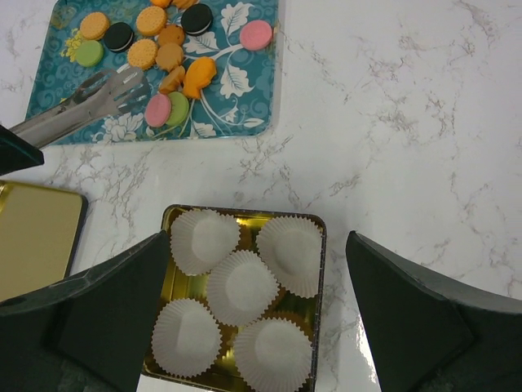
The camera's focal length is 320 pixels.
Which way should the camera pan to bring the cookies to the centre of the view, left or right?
left

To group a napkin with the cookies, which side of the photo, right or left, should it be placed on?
left

